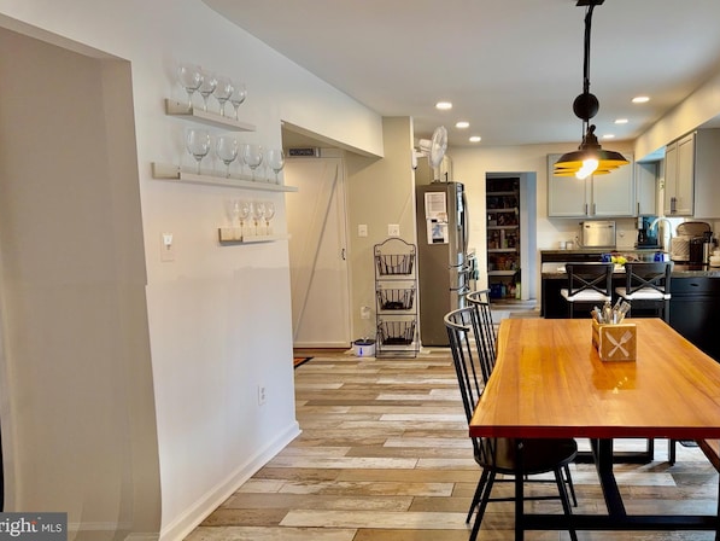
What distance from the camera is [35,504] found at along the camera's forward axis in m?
2.39

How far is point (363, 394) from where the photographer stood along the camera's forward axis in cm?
441

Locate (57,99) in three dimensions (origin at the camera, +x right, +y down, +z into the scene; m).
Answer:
(-1.19, -0.67, 2.23)

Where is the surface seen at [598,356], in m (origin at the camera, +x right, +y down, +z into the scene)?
(0.98, 0.35, 2.31)

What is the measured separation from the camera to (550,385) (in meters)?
1.94

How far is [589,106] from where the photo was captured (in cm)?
311

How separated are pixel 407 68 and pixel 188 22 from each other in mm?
1691

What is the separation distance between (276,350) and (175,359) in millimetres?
1038

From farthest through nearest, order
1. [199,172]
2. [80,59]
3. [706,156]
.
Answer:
1. [706,156]
2. [199,172]
3. [80,59]

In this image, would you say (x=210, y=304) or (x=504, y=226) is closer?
(x=210, y=304)

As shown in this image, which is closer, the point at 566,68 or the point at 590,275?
the point at 566,68

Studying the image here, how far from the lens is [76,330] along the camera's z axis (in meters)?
2.33

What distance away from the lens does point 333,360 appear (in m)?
5.60

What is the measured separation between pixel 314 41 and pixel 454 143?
4523 millimetres

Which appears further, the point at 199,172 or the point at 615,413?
the point at 199,172

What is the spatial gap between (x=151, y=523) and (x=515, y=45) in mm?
3111

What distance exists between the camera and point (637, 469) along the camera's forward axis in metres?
2.93

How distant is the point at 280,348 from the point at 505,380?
174 cm

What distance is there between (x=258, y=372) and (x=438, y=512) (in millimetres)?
1217

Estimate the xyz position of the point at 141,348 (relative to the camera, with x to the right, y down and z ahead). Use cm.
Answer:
(-86, 31, 224)

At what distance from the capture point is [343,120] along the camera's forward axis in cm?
455

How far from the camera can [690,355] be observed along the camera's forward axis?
2.28m

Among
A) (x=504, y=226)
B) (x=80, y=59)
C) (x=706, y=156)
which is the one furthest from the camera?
(x=504, y=226)
